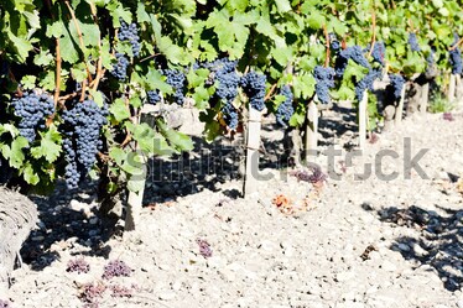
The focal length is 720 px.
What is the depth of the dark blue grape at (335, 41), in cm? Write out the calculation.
Opposite edges: (333, 33), (336, 51)
Actual size ~ 18.9 cm
Size in the image = sqrt((336 - 333)**2 + (51 - 33)**2) = 18 px
Depth = focal length * actual size / size in the image = 720 * 18.9 / 18 = 756.0 cm
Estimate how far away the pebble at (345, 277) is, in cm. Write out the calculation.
Opposite edges: (334, 279), (354, 274)
Actual size ~ 14.5 cm
Size in the image = sqrt((354 - 334)**2 + (279 - 274)**2) = 21 px
Depth = focal length * actual size / size in the image = 720 * 14.5 / 21 = 497.1 cm
